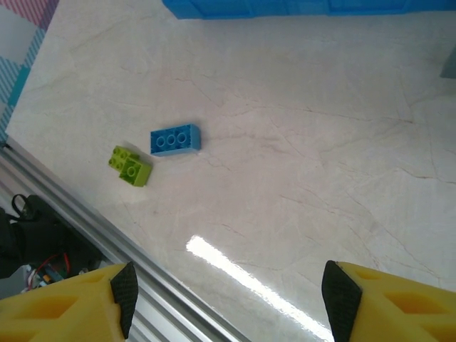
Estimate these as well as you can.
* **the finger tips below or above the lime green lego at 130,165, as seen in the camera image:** Below
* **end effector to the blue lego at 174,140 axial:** 10 inches
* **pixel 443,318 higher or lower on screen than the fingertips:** Lower
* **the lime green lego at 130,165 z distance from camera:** 15 inches
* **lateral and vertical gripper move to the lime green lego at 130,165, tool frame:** Left 5 inches, down 4 inches
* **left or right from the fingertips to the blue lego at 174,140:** Left
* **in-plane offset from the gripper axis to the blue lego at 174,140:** Left 3 inches, down 2 inches
